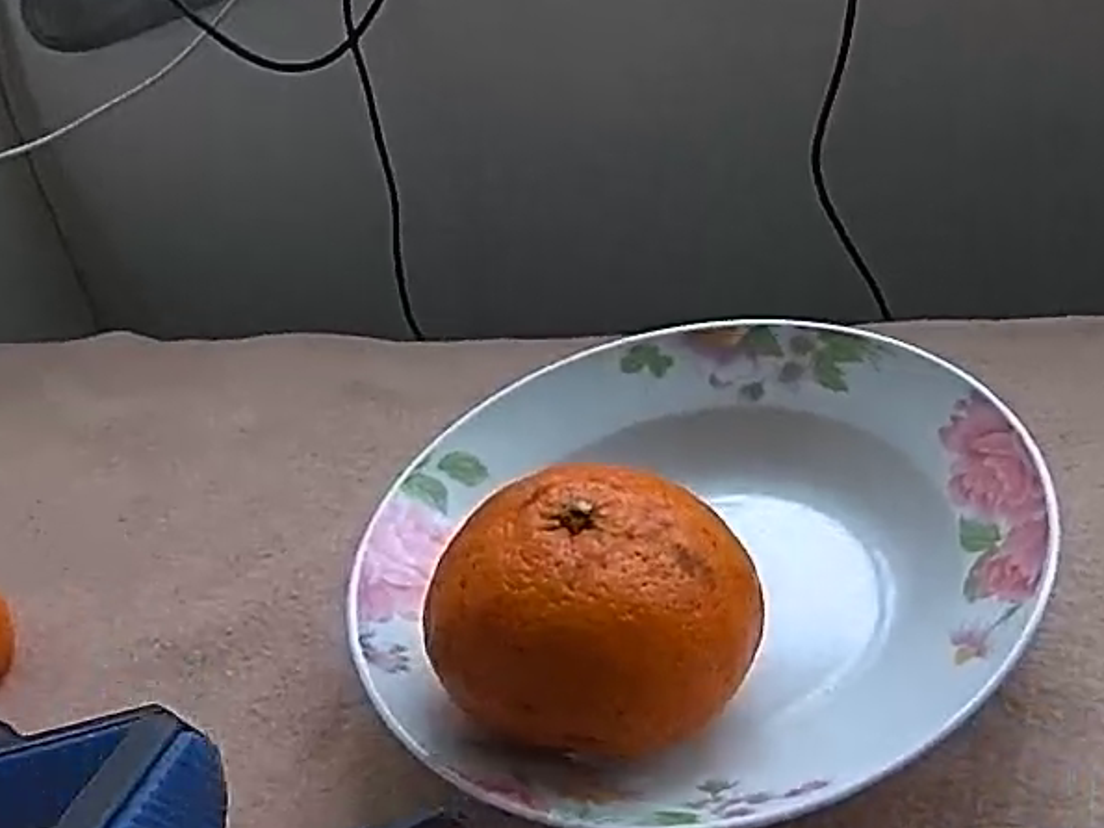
How far apart, point to point, are the orange at pixel (x=598, y=608) and the plate at pixel (x=924, y=548)? Reply in plain English.
Answer:
Around 10.0 centimeters, point to point.
Would a ruler show the orange as wider than 10 centimeters? (yes/no)
Answer:
No
The plate or the orange, farther from camera? Reply in plain English.
Answer:
Looks like the plate.
